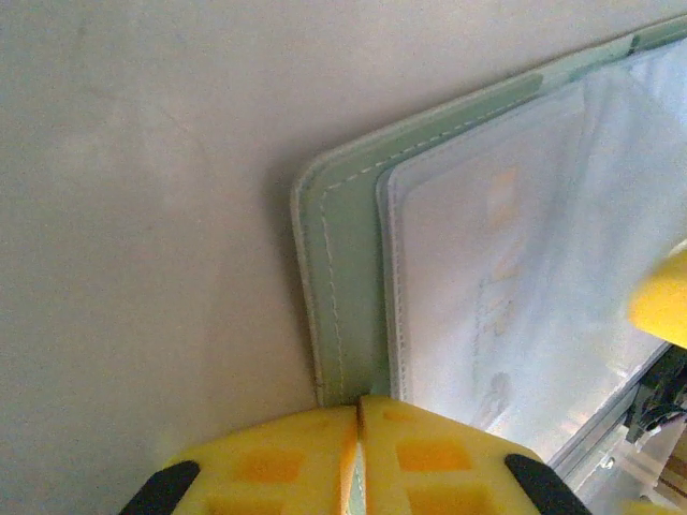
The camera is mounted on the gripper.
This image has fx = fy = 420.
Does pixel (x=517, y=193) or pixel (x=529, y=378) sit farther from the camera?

I think pixel (x=529, y=378).

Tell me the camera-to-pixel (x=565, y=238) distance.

It's about 12.2 centimetres away.

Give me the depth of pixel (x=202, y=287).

Looks like 5.6 centimetres.

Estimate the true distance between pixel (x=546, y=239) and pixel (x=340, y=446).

Roughly 8.1 centimetres in a straight line.

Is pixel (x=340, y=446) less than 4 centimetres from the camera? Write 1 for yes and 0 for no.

0

